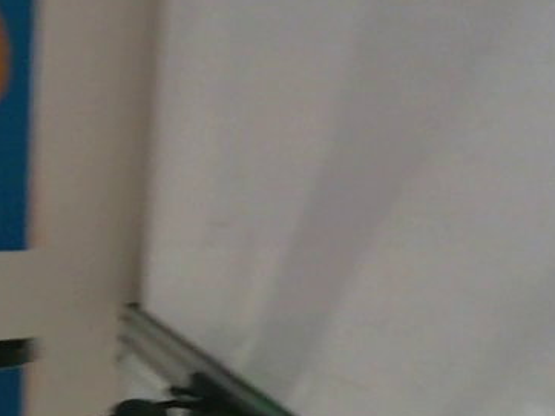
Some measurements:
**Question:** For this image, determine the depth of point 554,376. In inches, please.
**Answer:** 12.7 in

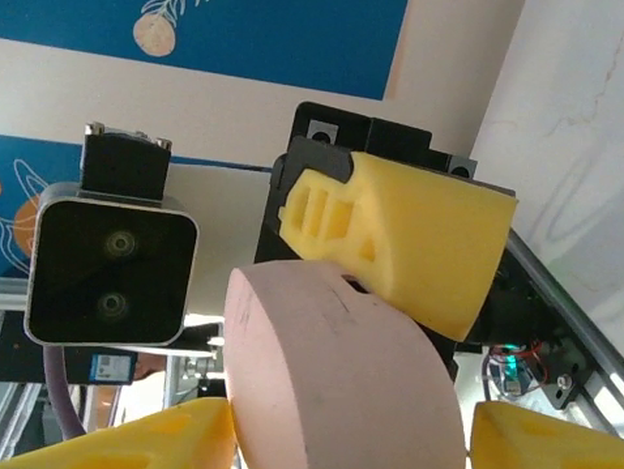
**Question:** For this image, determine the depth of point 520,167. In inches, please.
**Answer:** 23.2 in

